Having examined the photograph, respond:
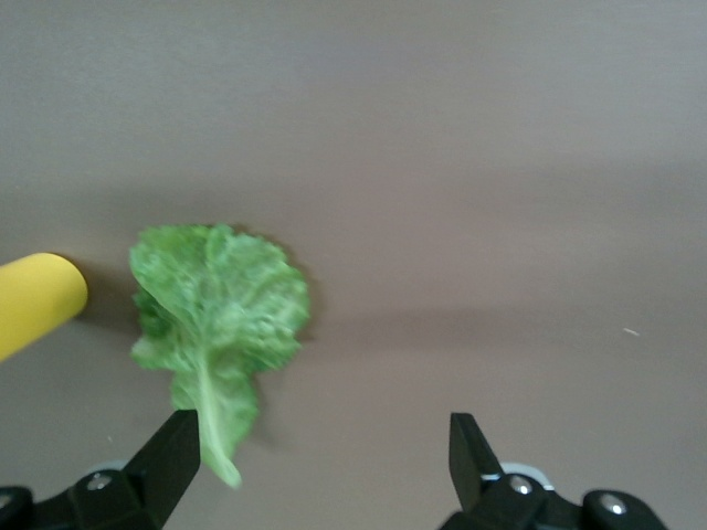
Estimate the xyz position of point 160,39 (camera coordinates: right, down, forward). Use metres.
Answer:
(-0.108, -0.126, 0.234)

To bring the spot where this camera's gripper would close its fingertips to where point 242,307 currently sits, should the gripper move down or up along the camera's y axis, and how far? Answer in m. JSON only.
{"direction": "up", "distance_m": 0.034}

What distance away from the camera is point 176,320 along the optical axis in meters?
0.274

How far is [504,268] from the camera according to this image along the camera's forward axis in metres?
0.262

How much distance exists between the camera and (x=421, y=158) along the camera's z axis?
9.61 inches

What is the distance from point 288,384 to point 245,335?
5.8 centimetres

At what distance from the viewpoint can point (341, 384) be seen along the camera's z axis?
0.299 metres

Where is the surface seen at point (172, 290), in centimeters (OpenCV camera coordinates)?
(-11.2, 1.5, 26.1)

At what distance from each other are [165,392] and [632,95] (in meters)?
0.353

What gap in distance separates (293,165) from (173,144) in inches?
2.85

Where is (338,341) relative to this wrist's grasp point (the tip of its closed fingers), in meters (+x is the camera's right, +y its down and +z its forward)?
(-0.001, -0.009, 0.124)

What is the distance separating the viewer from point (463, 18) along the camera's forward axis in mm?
219

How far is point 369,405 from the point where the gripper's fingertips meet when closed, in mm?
145

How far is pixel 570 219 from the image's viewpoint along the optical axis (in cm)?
24.8

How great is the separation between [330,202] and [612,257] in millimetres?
172

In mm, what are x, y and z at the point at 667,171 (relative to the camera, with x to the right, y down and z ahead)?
(174, -53, 236)

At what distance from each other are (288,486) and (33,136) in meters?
0.300

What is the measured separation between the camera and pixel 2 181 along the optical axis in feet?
0.883

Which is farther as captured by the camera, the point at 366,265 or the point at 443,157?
the point at 366,265

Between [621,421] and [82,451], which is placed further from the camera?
[82,451]

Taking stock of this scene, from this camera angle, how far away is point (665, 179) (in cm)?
23.7

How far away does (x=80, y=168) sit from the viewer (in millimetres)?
262

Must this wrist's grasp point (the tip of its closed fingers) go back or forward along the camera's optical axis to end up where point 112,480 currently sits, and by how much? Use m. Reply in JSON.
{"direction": "back", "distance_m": 0.057}

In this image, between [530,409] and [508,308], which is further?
[530,409]

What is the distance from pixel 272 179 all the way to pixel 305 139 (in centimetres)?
3.1

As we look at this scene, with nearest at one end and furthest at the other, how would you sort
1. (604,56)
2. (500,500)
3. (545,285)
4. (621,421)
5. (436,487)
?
(500,500), (604,56), (545,285), (621,421), (436,487)

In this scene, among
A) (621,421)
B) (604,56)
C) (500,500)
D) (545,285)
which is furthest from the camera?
(621,421)
